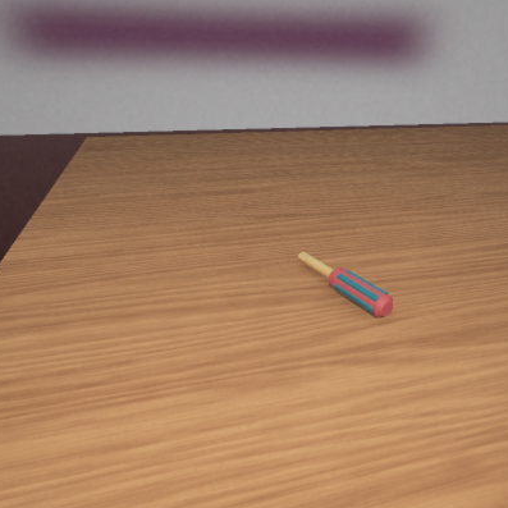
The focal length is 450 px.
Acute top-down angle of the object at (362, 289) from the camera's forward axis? 29°.
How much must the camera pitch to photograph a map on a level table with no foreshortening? 65°.
